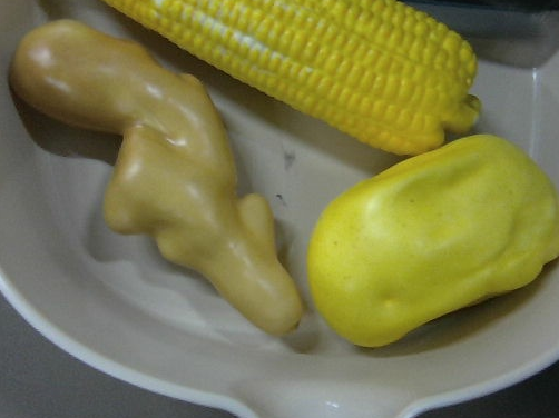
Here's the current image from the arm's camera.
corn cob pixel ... (271, 28)
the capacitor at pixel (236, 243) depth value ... capacitor not found
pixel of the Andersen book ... no Andersen book visible
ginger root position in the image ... (177, 173)
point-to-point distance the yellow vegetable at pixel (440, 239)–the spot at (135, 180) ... 0.097 meters
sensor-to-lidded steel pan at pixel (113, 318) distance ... lidded steel pan not visible
